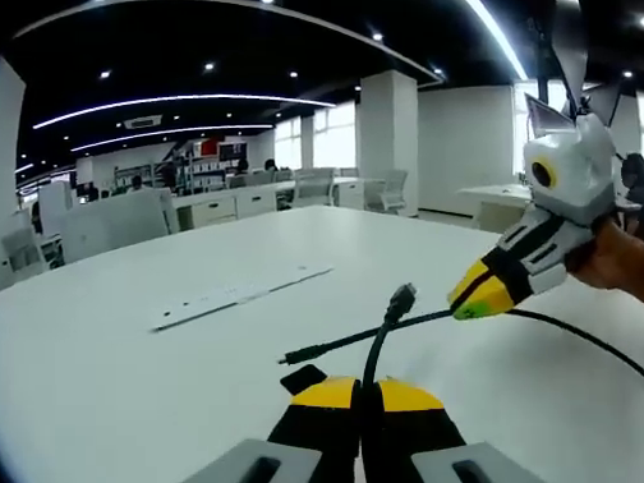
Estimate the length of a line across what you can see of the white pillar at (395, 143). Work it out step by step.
Real size: about 98.1 cm
Edges: (360, 143), (417, 143)
Size in the image = 417 - 360 = 57 px
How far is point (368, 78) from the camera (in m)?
4.06
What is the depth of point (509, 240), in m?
0.22
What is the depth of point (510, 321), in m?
0.27
